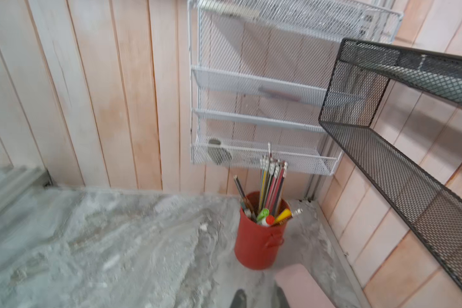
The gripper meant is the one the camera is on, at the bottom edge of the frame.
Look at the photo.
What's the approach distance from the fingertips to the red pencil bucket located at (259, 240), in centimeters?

Something like 23.5 cm.

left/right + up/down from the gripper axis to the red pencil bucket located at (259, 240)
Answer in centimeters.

Move the gripper 0.6 cm to the left and 17.6 cm down.

